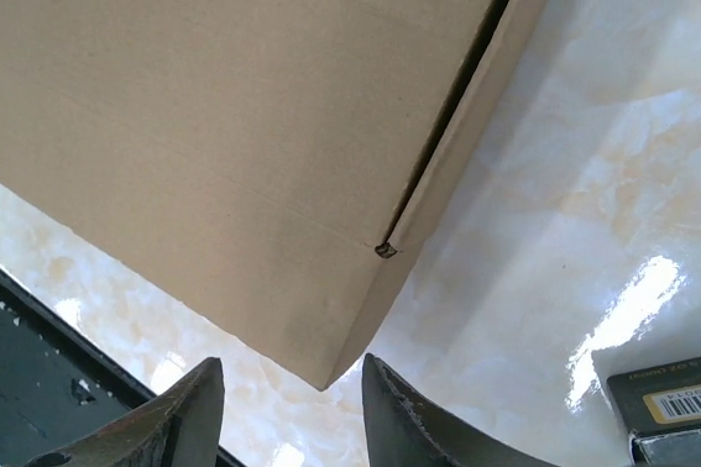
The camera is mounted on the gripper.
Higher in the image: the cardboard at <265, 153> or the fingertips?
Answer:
the cardboard at <265, 153>
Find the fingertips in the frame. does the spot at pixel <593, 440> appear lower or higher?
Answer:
lower
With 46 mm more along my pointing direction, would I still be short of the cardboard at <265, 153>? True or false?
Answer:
true
